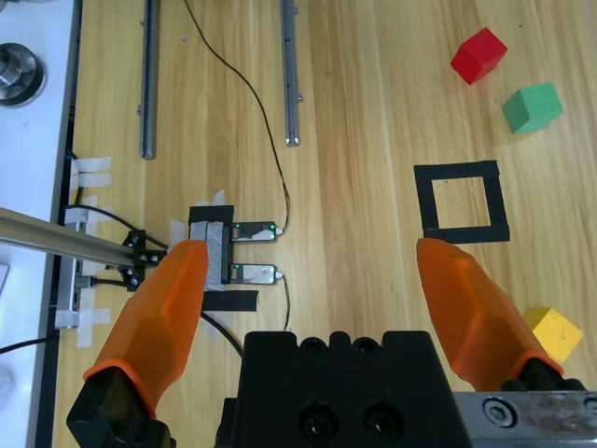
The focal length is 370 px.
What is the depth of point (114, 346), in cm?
8.9
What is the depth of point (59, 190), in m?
0.475
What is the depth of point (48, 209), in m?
0.468
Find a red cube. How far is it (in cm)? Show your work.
Location: (481, 51)
Opposite edges: (464, 42), (491, 69)
Size in pixels = √((491 − 464)² + (69 − 42)²) = 38 px
Physical size ≈ 4.8 cm
Distance = focal length × physical size / size in pixels = 370 × 4.8 / 38 = 46.7 cm
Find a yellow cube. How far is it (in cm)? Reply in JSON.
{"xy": [556, 333], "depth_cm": 37.2}
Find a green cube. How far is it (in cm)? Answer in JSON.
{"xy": [534, 106], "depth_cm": 42.1}
